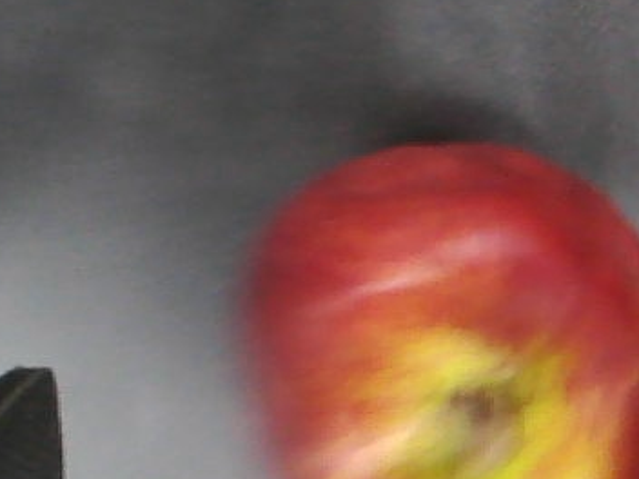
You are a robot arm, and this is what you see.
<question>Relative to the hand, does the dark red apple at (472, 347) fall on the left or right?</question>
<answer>From what I can see, right.</answer>
